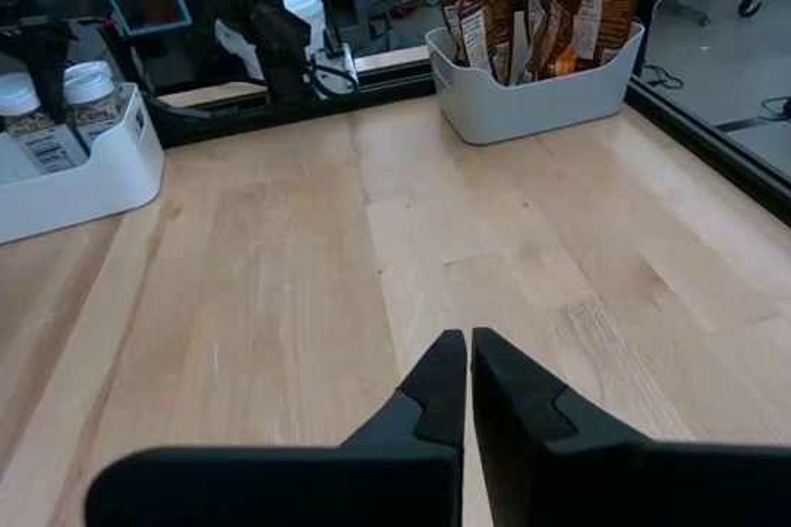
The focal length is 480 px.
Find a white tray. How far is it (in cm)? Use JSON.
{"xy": [494, 111], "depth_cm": 45.4}
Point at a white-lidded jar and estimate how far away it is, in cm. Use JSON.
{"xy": [44, 138], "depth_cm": 42.9}
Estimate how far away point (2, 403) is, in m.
0.308
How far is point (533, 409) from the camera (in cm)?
6.8
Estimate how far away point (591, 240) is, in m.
0.359
